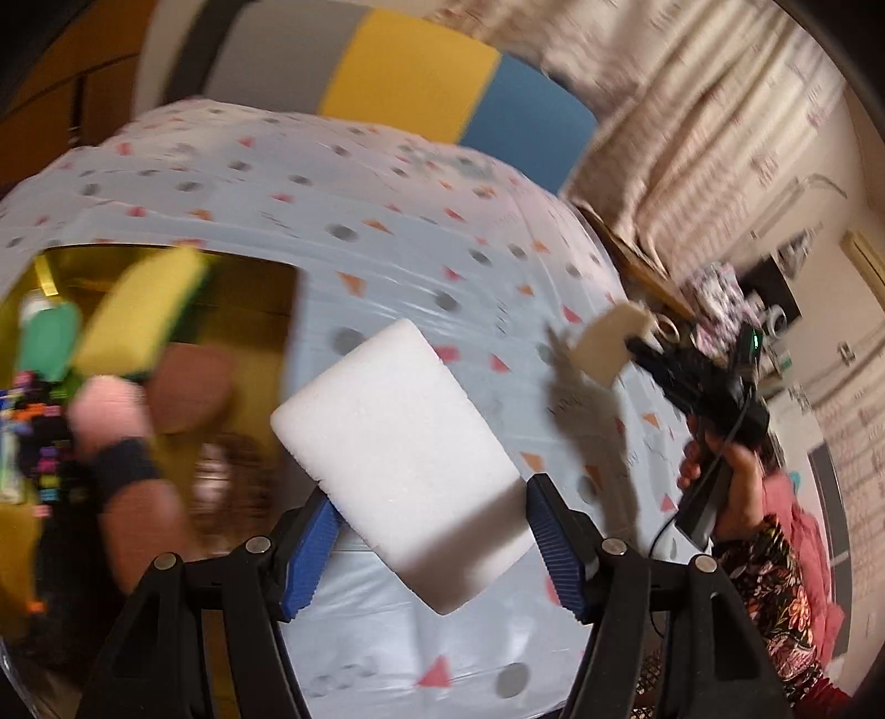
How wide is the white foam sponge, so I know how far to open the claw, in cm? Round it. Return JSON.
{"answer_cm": 6}
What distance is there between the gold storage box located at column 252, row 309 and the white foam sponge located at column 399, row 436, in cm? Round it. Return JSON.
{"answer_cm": 21}
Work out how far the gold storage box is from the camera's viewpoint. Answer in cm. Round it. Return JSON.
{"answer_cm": 24}
